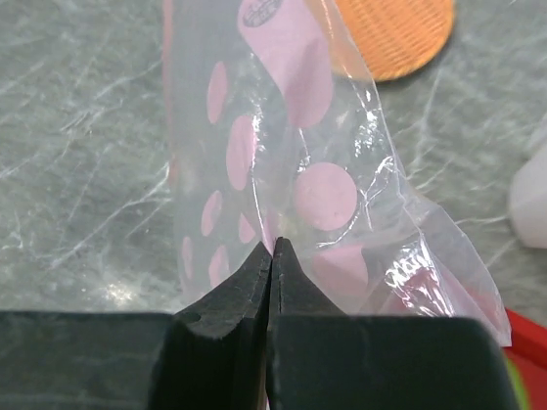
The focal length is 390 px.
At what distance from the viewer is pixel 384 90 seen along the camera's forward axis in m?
0.424

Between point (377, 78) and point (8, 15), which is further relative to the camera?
point (8, 15)

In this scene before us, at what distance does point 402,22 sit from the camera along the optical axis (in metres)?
0.429

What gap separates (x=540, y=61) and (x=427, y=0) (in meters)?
0.143

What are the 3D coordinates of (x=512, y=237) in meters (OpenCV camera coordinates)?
(0.238, 0.032, 0.371)

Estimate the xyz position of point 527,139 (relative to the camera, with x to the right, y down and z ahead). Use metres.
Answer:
(0.269, -0.069, 0.392)

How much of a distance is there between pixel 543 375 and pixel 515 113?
0.858 feet

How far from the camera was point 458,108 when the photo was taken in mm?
409

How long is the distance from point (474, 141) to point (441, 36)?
120 mm

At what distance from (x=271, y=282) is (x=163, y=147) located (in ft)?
1.227

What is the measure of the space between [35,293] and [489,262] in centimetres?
47.3

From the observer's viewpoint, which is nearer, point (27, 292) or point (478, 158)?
point (478, 158)

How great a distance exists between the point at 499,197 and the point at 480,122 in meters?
0.083

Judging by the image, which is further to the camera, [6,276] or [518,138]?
[6,276]

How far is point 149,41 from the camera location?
479 mm

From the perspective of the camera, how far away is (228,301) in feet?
0.281

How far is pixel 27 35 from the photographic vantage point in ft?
1.656

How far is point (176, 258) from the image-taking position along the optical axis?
1.342ft

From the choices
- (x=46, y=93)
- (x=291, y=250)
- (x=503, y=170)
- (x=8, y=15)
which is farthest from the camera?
(x=8, y=15)

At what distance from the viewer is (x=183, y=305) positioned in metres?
0.397

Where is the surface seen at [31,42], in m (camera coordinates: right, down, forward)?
(-0.313, -0.210, 0.501)

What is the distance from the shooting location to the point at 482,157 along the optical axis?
39.3cm

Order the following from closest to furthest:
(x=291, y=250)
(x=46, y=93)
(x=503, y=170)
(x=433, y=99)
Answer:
(x=291, y=250), (x=503, y=170), (x=433, y=99), (x=46, y=93)
